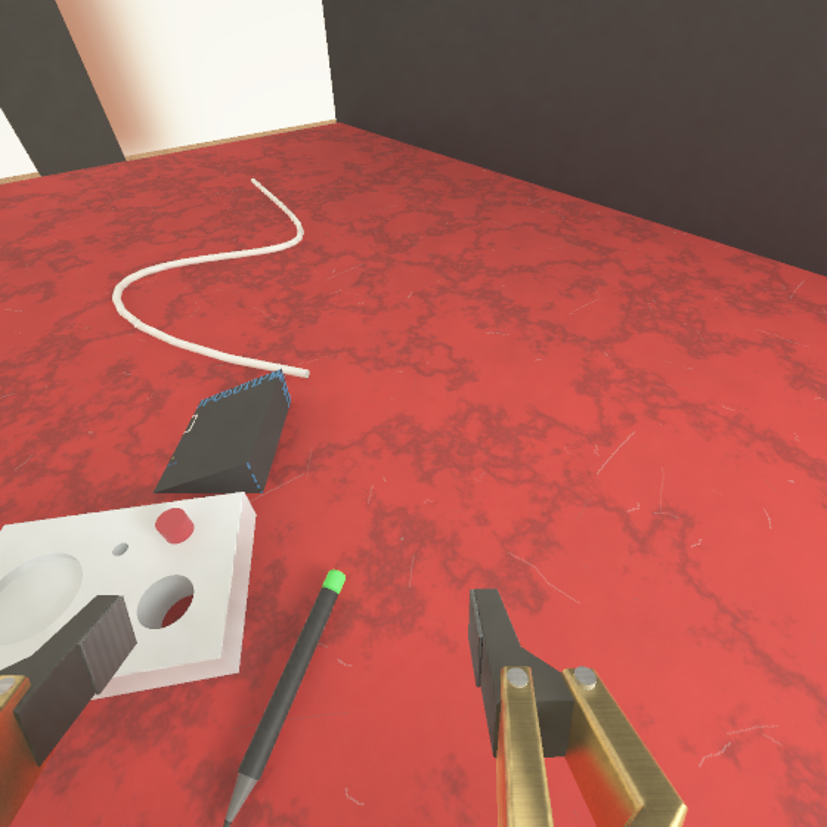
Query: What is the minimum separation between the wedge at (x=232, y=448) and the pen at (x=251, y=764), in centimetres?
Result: 6.2 cm
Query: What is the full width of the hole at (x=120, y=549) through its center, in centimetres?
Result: 0.6 cm
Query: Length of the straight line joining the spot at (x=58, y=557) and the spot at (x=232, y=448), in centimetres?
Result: 8.3 cm
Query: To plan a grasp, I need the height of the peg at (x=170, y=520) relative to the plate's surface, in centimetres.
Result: 1.0 cm
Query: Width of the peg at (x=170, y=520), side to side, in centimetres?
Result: 1.2 cm
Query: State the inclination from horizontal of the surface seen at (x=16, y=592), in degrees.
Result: 0 degrees
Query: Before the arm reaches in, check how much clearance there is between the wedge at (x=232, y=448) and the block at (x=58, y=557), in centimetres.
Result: 1.3 cm
